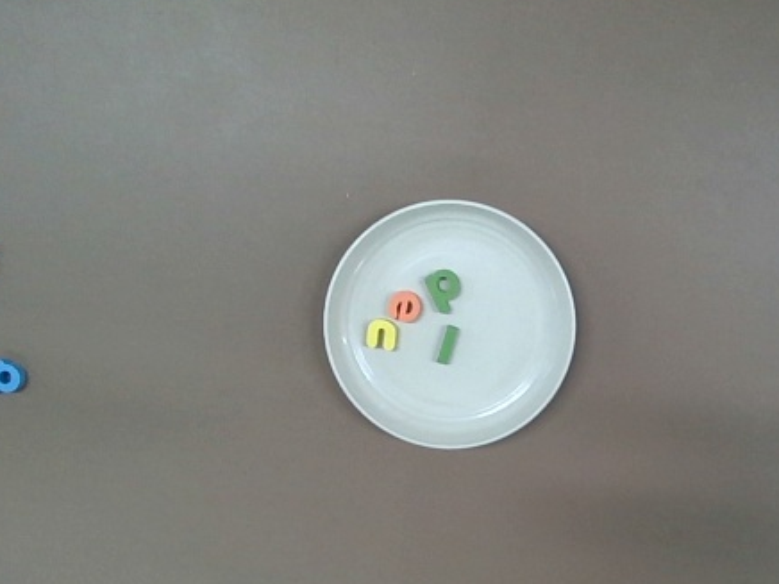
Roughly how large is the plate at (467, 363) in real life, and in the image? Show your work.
Actual span ≈ 19.7 cm
Edges: (324, 324), (574, 324)
Apparent span = 574 - 324 = 250 px
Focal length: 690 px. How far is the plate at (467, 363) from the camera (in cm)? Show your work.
Depth = focal length * actual span / apparent span = 690 * 19.7 / 250 = 54.4 cm
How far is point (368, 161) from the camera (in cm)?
54.0
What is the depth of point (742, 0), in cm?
51.8
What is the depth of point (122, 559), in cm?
61.0
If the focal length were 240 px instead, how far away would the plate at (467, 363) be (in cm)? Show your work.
Depth = focal length * actual span / apparent span = 240 * 19.7 / 250 = 18.9 cm
